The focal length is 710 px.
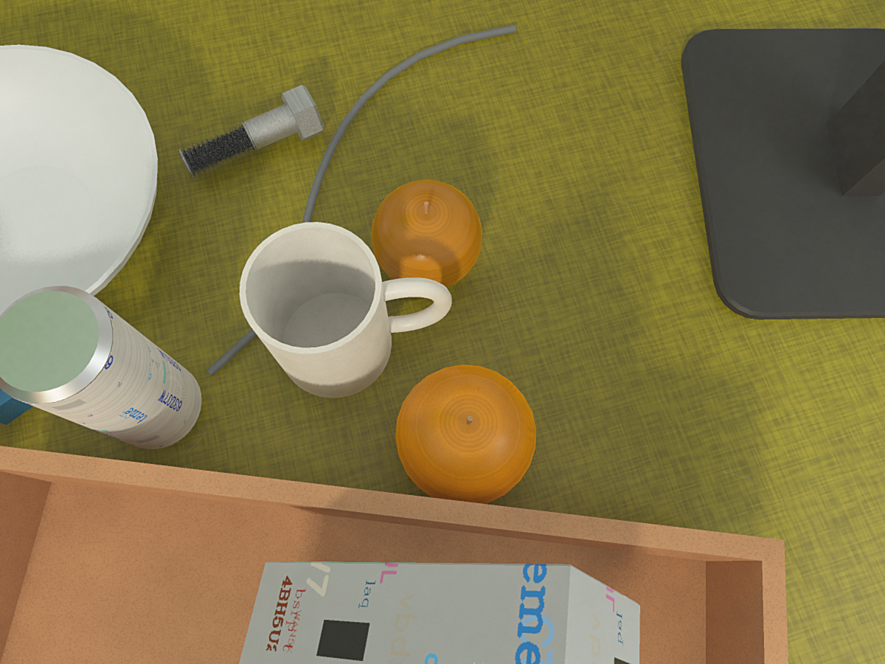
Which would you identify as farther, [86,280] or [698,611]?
[86,280]

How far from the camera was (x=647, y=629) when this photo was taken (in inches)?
15.39

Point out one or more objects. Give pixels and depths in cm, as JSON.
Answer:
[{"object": "mug", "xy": [326, 304], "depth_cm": 44.6}, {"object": "bolt", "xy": [259, 131], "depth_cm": 46.1}]

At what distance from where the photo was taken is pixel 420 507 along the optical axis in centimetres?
33.9

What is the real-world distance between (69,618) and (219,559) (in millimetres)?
84

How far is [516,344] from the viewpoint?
44.4 cm

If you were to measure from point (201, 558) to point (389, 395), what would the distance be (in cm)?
14.1

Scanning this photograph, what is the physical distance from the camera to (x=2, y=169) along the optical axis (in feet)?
1.545

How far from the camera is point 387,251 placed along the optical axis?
41.0 cm

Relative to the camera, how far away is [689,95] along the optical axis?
49.4cm

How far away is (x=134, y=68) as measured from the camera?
503mm

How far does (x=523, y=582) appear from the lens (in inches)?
9.77

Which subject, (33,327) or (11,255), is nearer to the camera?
(33,327)

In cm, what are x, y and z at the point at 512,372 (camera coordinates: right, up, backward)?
(4.3, -2.5, -43.8)

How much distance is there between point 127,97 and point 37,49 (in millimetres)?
70

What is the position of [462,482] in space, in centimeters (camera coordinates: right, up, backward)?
(1.0, -7.6, -35.8)

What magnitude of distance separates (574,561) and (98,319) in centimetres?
27.8
